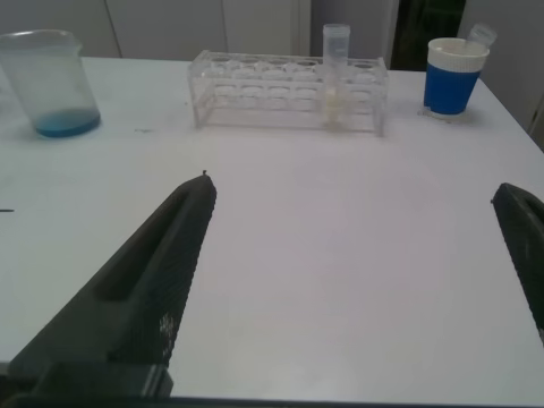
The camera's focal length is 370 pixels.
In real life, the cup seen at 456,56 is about 0.104 m long.
